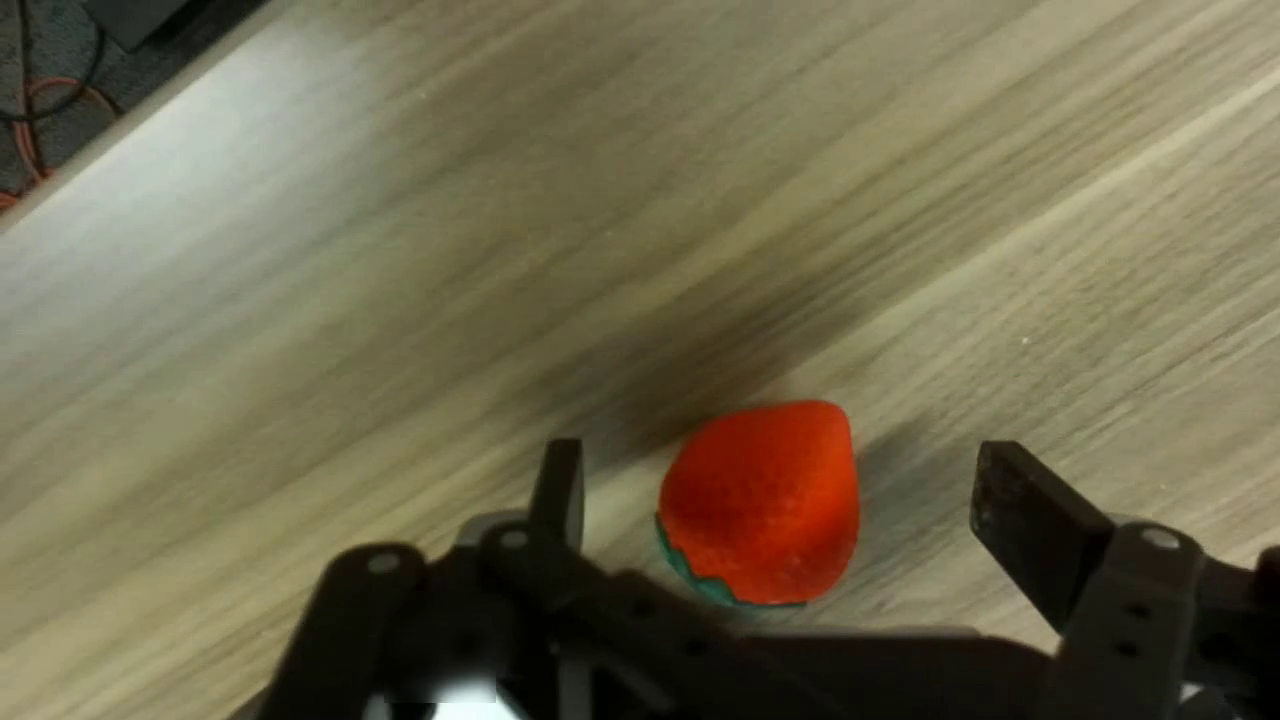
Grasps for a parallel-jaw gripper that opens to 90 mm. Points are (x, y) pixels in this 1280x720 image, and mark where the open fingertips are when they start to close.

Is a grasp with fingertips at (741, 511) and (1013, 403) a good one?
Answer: No

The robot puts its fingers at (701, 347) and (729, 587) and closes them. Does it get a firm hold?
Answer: Yes

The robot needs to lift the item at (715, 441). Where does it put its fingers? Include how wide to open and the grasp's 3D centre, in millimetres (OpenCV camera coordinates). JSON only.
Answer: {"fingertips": [[610, 533], [879, 396]], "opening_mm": 71, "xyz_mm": [24, 24, 174]}

